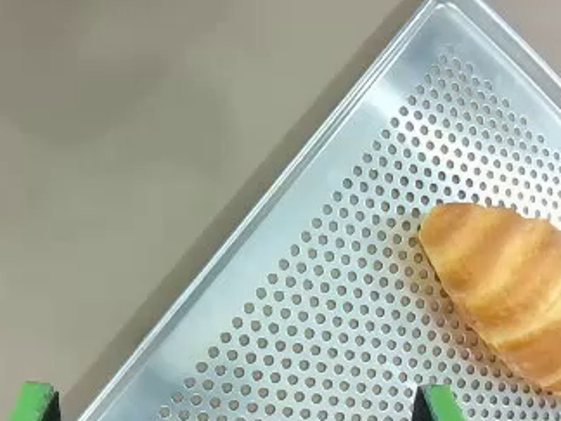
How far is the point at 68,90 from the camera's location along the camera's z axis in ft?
0.858

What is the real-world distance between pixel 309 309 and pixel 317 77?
4.25 inches

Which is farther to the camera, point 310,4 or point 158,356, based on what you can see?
point 310,4

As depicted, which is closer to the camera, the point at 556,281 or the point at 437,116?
the point at 556,281

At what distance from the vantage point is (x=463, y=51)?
0.314m

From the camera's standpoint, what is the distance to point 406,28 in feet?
0.953

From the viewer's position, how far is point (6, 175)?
250 millimetres

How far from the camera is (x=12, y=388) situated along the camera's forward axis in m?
0.239

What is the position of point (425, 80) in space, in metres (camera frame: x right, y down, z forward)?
(0.073, -0.065, 0.305)

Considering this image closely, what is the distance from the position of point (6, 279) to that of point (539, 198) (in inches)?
10.39

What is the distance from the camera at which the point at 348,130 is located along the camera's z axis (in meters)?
0.290

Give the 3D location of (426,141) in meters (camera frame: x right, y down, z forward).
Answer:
(0.072, -0.034, 0.301)

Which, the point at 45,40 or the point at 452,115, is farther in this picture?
the point at 452,115

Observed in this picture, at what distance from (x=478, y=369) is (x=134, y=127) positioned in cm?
19.9

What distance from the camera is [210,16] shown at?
0.283 meters

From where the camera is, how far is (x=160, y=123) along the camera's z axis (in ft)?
0.886

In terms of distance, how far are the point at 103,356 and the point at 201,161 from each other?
9.4 centimetres

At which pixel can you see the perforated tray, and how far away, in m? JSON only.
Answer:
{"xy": [348, 276], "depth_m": 0.281}
